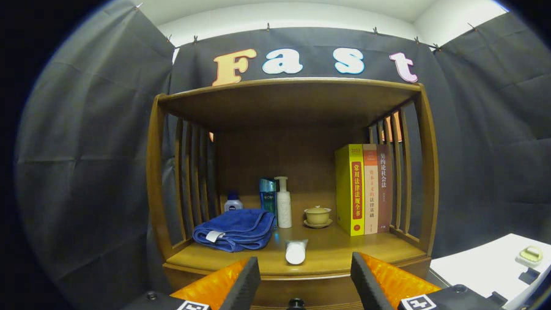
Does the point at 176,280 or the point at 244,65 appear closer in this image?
the point at 176,280

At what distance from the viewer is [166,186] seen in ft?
3.232

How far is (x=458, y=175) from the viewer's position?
0.798 m

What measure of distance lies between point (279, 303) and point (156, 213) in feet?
1.048

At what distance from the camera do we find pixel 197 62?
1.220 metres

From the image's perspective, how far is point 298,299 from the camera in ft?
0.895

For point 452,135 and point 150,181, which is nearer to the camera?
point 150,181

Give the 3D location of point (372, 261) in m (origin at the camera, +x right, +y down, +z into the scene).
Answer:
(0.064, 0.082, 0.105)

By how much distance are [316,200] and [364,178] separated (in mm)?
222

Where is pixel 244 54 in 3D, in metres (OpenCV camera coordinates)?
(-0.236, -0.792, 1.194)

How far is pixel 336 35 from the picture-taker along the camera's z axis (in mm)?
1151

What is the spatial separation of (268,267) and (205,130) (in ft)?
1.648

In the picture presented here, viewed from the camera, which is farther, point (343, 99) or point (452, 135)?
point (452, 135)

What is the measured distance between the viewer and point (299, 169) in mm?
678

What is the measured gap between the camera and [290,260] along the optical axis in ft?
1.056

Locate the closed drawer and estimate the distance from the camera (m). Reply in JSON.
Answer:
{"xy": [298, 295], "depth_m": 0.276}

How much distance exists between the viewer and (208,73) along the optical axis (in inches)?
46.69

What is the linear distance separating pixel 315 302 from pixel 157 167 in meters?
0.442
